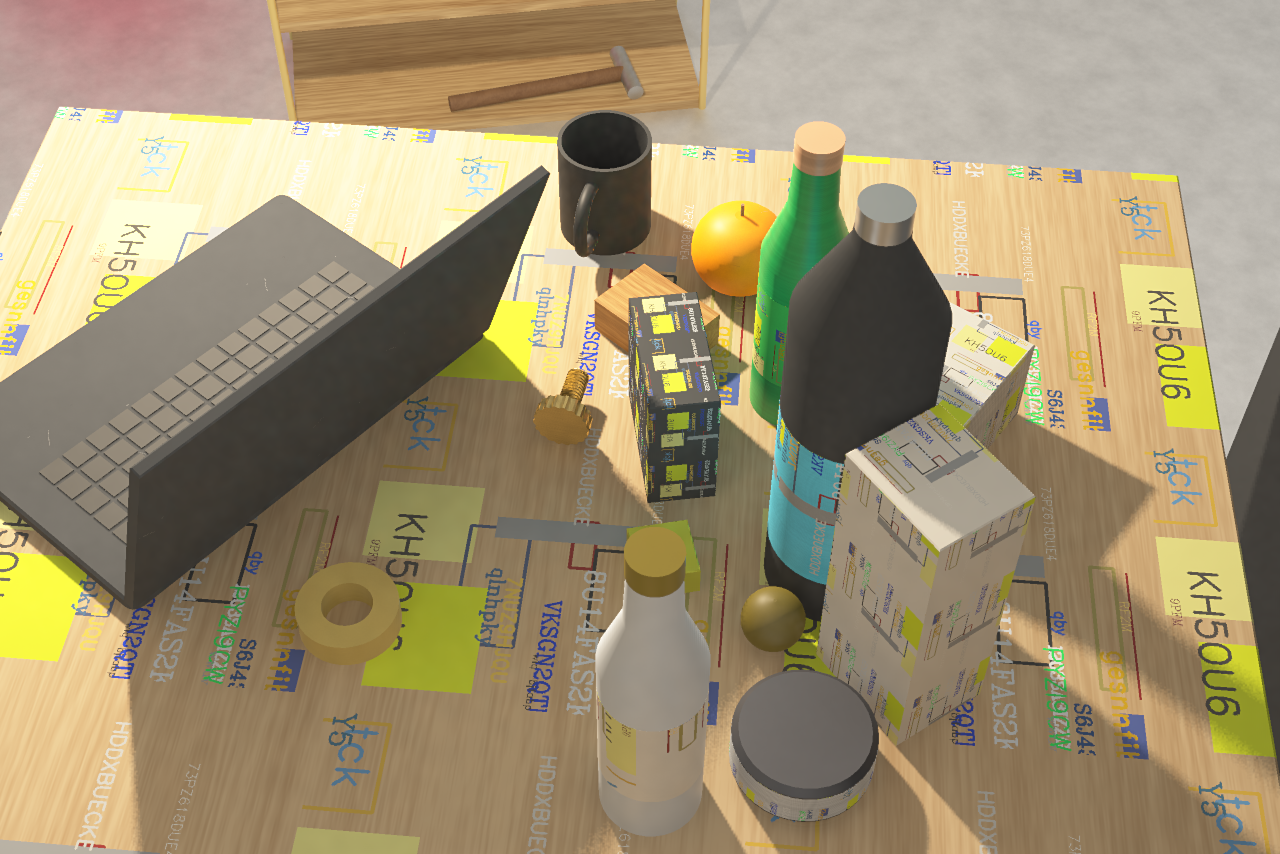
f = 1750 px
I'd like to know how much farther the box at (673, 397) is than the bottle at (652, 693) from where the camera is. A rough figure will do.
20 centimetres
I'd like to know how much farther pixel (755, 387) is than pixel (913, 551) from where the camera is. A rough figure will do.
28 centimetres
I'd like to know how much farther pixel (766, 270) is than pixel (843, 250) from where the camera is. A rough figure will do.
20 centimetres
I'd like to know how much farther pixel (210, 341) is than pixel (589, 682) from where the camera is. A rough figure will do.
17 centimetres
